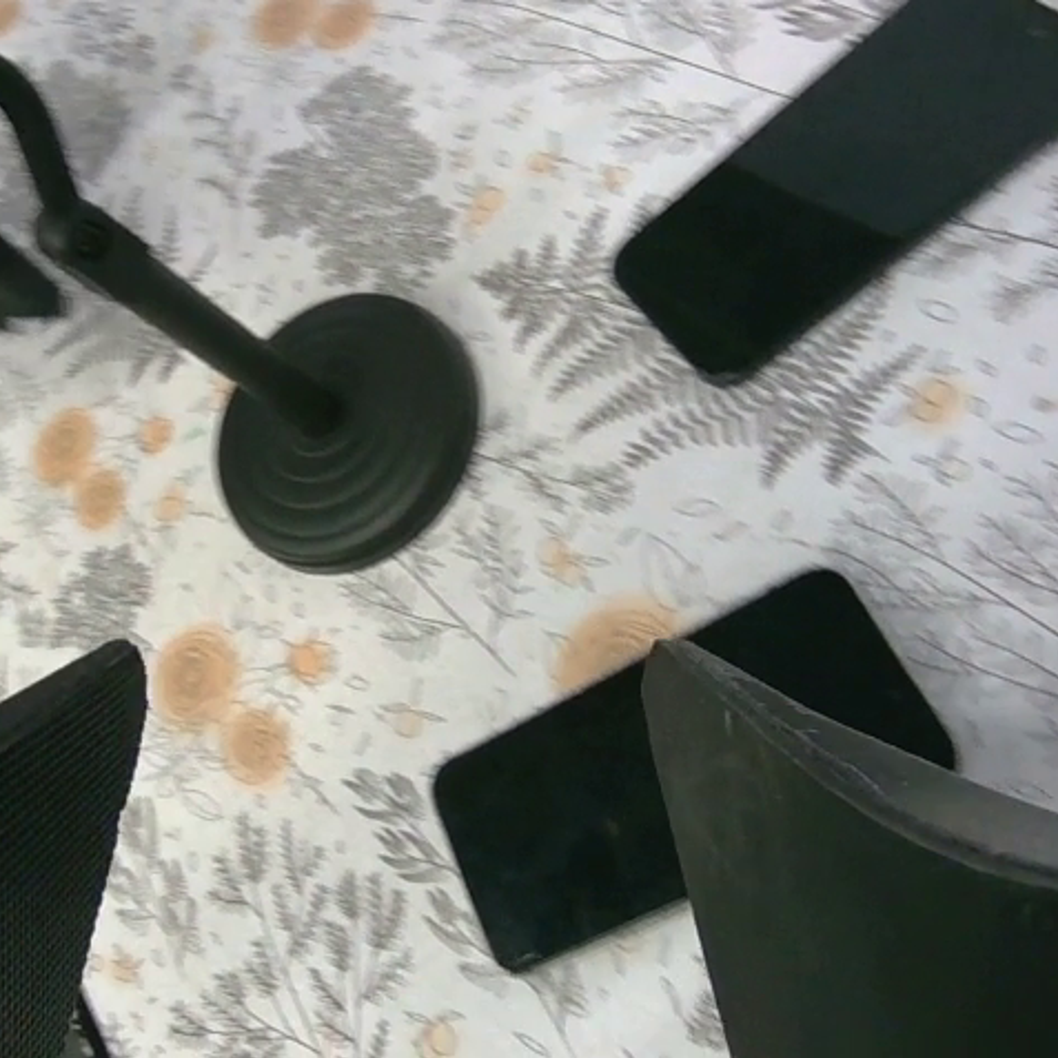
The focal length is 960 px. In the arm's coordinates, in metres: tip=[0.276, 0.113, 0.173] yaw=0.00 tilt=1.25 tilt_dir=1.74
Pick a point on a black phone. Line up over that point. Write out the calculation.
Black phone: pixel (970, 78)
Spot straight below the gripper: (659, 766)
Error right in the image ~ 0.119 m
Error up in the image ~ 0.203 m
Image right, in the arm's axes = (cos(yaw), sin(yaw)) = (cos(0.00), sin(0.00)) = (1.000, 0.000)
Image up, in the arm's axes = (-sin(yaw), cos(yaw)) = (0.000, 1.000)
Move = error right * image right + error up * image up = 0.119 * (1.000, 0.000) + 0.203 * (0.000, 1.000) = (0.119, 0.203) m
Goal = tip + move = (0.276, 0.113) + (0.119, 0.203) = (0.395, 0.316) m
Distance to move = sqrt(0.119**2 + 0.203**2) = 0.235 m
Already lined up (within 0.02 m)? 0.235 >= 0.02, so no
